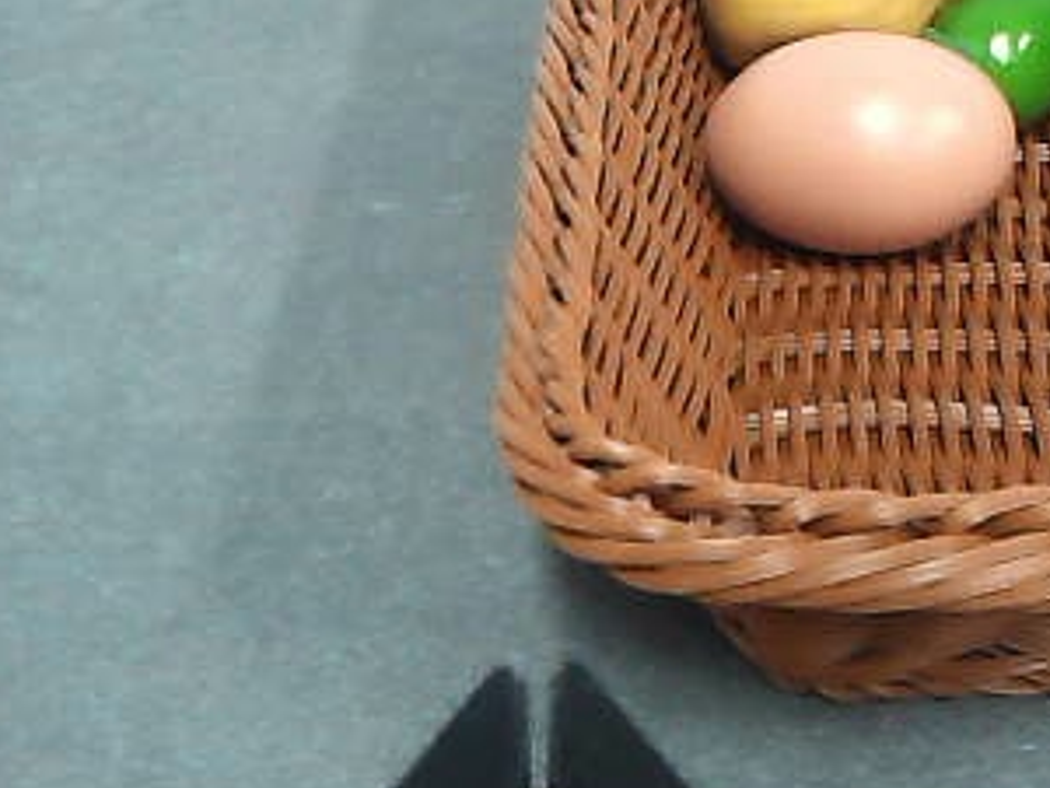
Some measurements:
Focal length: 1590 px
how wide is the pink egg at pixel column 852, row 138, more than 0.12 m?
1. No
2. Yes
1
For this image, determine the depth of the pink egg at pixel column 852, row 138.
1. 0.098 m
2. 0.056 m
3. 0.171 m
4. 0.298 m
4
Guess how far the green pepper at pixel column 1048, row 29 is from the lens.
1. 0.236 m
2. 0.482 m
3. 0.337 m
3
